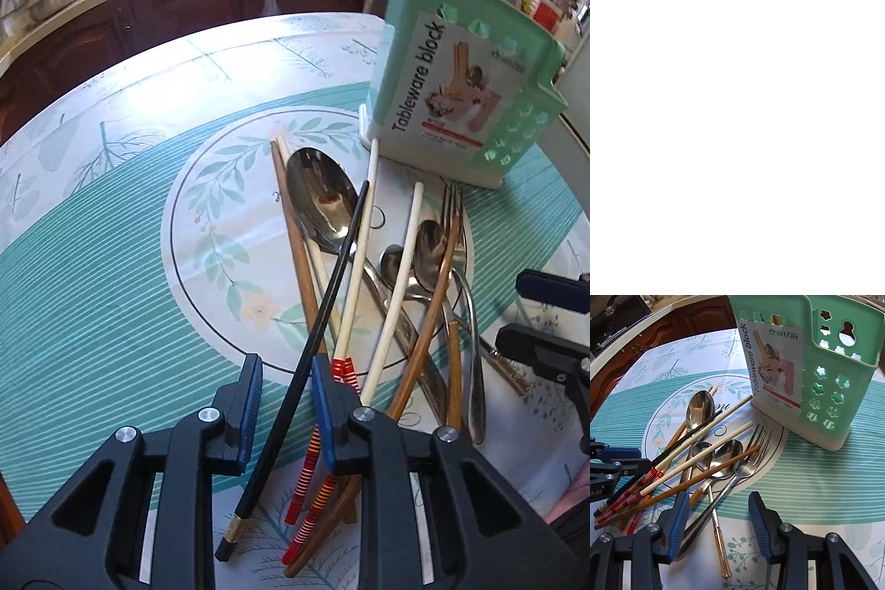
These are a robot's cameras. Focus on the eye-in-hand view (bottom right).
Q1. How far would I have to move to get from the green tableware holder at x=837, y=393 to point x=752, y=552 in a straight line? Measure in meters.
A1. 0.143m.

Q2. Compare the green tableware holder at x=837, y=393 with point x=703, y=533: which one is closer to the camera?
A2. The green tableware holder at x=837, y=393.

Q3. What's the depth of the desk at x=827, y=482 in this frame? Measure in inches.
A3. 5.5in.

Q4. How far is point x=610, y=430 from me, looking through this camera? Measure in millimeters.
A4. 248mm.

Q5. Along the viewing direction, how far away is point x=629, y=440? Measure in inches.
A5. 8.7in.

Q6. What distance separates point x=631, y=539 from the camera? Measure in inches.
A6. 2.5in.

